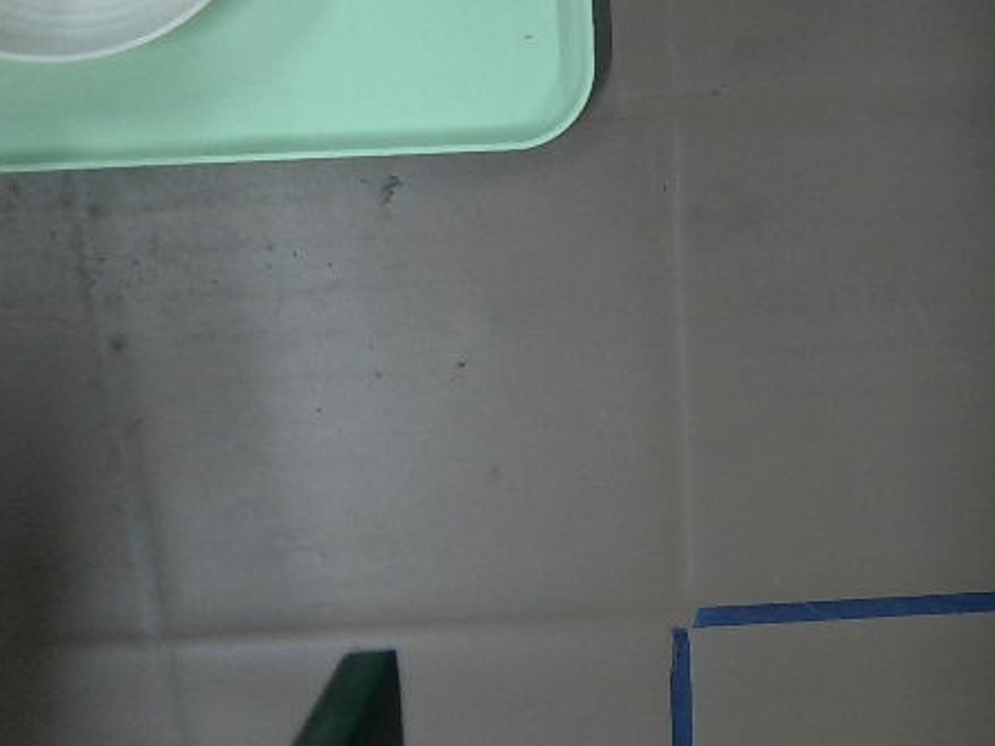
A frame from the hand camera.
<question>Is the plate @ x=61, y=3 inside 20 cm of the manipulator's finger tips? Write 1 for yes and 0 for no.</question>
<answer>0</answer>
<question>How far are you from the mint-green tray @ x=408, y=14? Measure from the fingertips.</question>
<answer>0.327 m</answer>
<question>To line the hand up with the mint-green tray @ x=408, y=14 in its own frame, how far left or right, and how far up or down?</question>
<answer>left by 0.105 m, up by 0.146 m</answer>
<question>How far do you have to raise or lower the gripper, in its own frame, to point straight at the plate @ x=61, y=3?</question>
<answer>up by 0.150 m</answer>
